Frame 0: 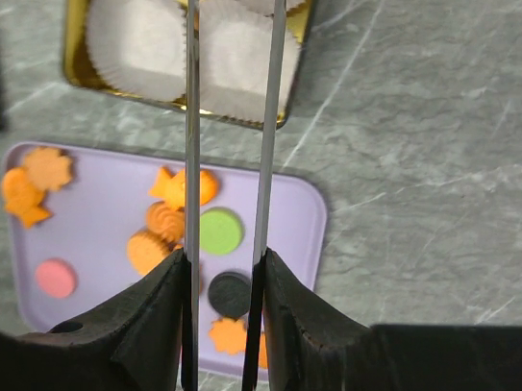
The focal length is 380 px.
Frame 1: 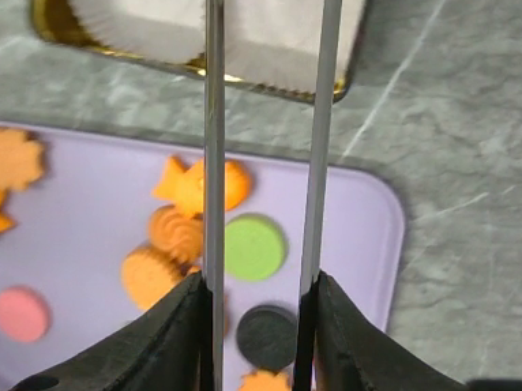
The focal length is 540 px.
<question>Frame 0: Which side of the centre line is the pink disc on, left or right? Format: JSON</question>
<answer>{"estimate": "left"}</answer>
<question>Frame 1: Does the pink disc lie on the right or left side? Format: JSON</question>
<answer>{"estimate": "left"}</answer>
